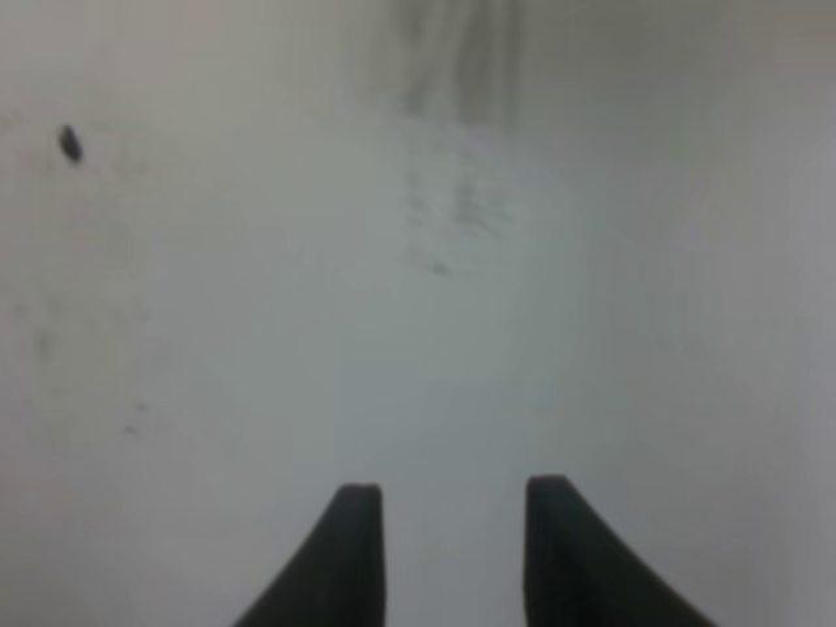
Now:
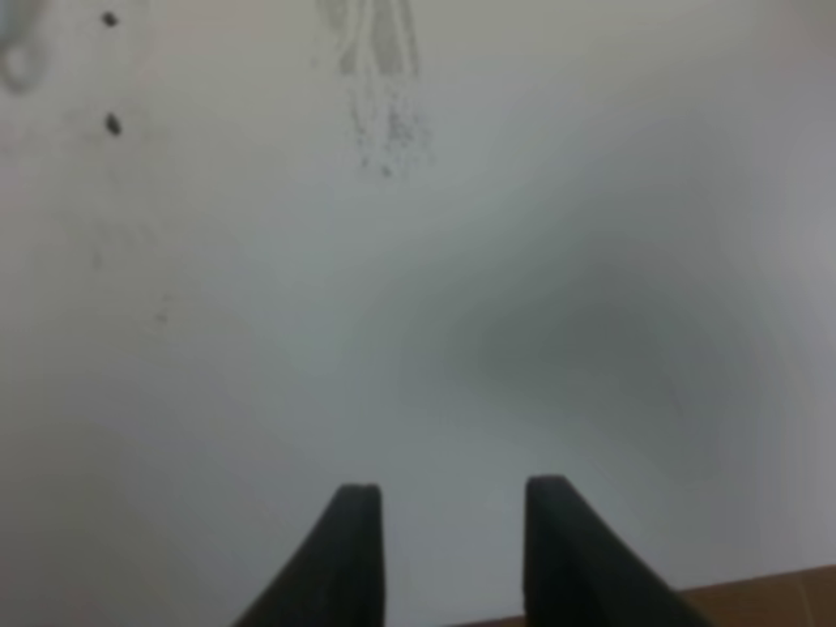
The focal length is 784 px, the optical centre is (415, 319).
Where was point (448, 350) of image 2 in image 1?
[489, 515]
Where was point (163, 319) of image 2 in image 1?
[147, 444]
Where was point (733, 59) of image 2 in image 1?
out of view
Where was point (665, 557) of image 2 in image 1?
out of view
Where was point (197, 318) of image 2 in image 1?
[191, 447]
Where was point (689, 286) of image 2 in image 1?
[766, 466]
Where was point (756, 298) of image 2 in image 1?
[832, 487]
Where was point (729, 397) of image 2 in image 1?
[773, 592]
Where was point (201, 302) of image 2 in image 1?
[196, 427]
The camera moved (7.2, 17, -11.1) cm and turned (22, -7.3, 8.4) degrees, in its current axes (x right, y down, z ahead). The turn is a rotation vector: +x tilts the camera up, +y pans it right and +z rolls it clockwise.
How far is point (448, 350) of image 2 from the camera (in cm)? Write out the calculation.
In image 1: (489, 515)
Lens distortion: small
Corrected for the turn = (489, 515) rotated by (-22, 7.3, -8.4) degrees = (678, 874)
Disparity in y = 874 - 350 = 524 px
Pixels from centre = 874 - 319 = 555 px
Depth = (focal length · move down - pixels from centre · move ahead) / disparity = (784 · 17 - 555 · (-11.1)) / 524 = (13328 - (-6160.5)) / 524 = 19488.5 / 524 = 37.2 cm
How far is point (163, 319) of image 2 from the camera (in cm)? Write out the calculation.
In image 1: (147, 444)
Lens distortion: small
Corrected for the turn = (147, 444) rotated by (-22, 7.3, -8.4) degrees = (269, 817)
Disparity in y = 817 - 319 = 498 px
Pixels from centre = 817 - 319 = 498 px
Depth = (focal length · move down - pixels from centre · move ahead) / disparity = (784 · 17 - 498 · (-11.1)) / 498 = (13328 - (-5527.8)) / 498 = 18855.8 / 498 = 37.9 cm
